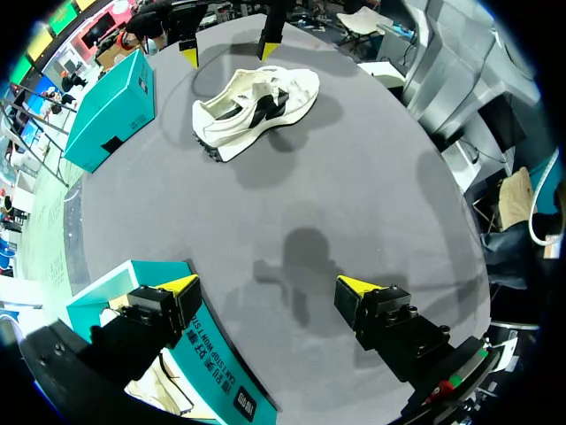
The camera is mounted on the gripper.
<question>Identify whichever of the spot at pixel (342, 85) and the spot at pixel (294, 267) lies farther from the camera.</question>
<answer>the spot at pixel (342, 85)</answer>
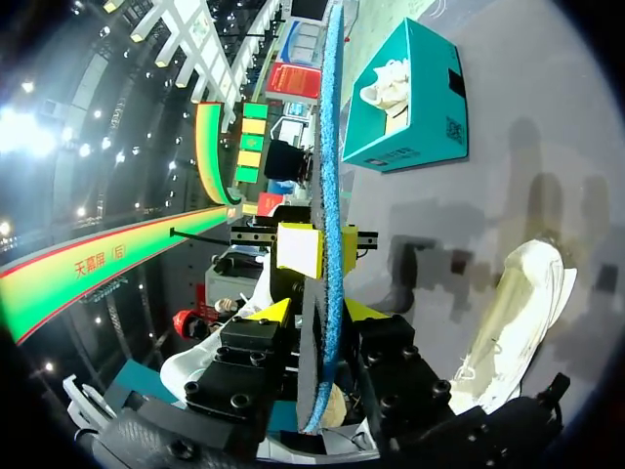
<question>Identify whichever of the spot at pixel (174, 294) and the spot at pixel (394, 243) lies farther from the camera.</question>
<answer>the spot at pixel (174, 294)</answer>
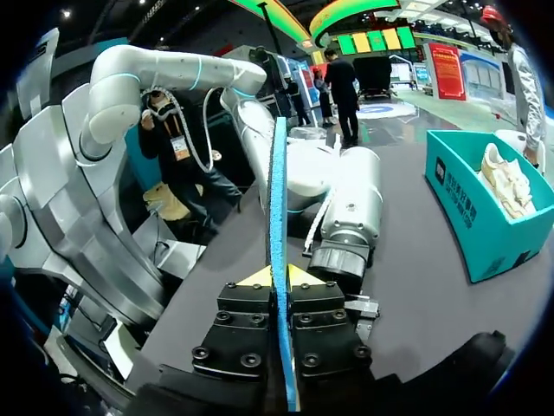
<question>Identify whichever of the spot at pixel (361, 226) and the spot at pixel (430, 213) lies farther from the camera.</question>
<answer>the spot at pixel (430, 213)</answer>
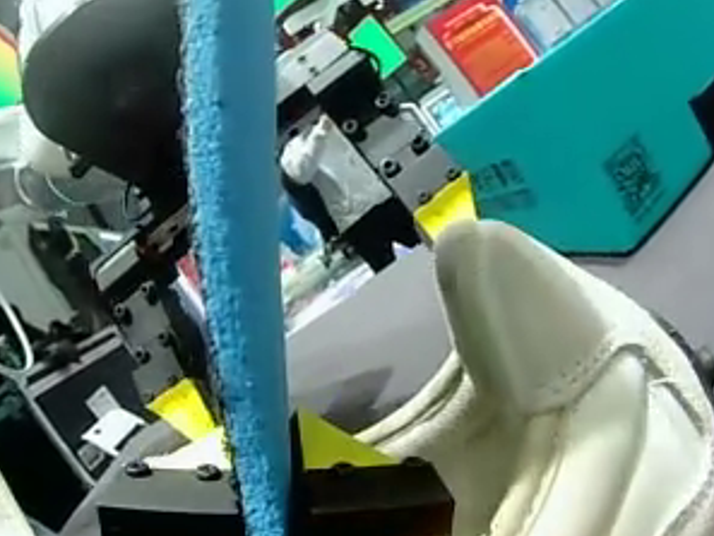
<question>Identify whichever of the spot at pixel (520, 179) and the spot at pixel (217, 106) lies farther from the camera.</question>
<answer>the spot at pixel (520, 179)</answer>
